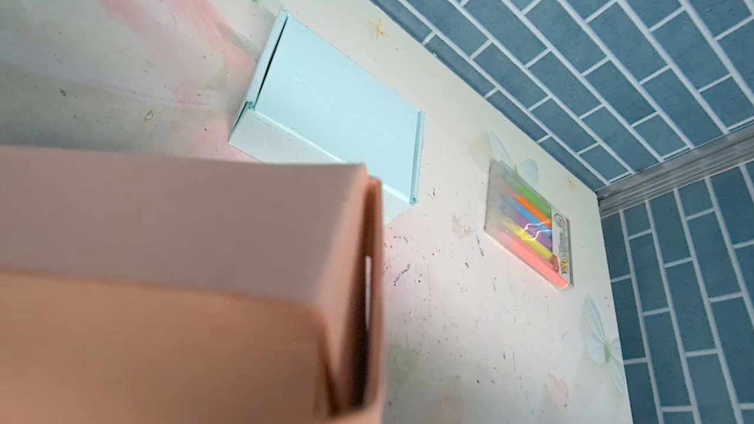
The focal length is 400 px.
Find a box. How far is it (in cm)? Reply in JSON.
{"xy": [318, 112], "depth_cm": 30.7}
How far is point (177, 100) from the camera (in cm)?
28.9
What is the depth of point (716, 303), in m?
0.531
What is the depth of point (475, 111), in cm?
53.4
